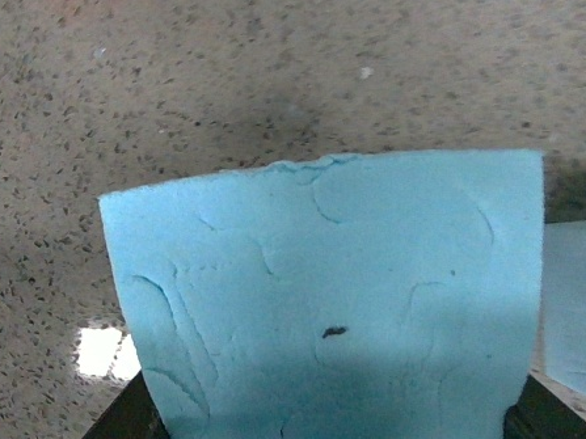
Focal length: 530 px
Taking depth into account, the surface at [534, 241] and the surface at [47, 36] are 0.169 m apart.
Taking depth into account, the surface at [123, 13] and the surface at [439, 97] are 0.116 m apart.
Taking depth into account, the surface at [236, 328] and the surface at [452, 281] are 0.029 m apart.
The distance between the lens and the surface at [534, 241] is 0.070 m.
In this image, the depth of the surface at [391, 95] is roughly 0.193 m.
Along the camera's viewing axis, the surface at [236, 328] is 0.067 m out.
